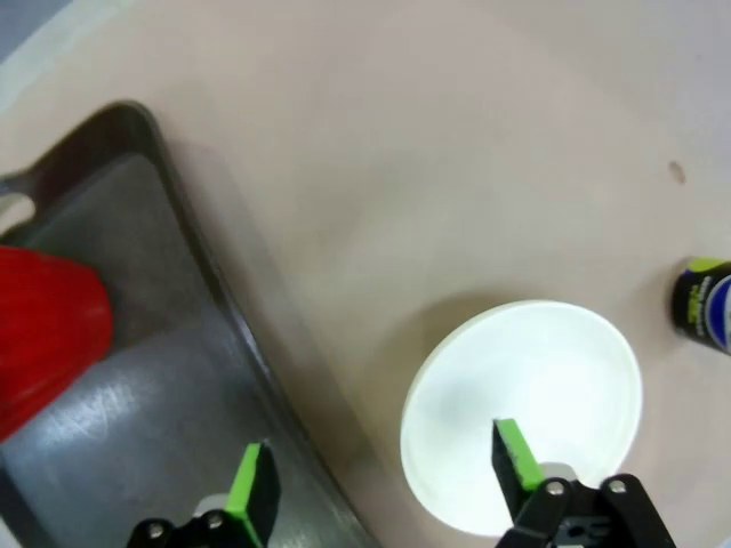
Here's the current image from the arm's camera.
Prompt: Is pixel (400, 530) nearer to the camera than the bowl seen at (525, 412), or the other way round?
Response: the bowl seen at (525, 412)

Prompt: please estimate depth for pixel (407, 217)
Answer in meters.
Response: 0.194 meters

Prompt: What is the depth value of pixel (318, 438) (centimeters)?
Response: 19.9 centimeters

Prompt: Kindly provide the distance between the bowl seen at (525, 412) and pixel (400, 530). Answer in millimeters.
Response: 102 millimeters

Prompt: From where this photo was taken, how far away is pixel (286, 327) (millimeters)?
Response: 192 millimeters

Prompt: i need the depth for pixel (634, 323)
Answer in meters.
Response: 0.214 meters

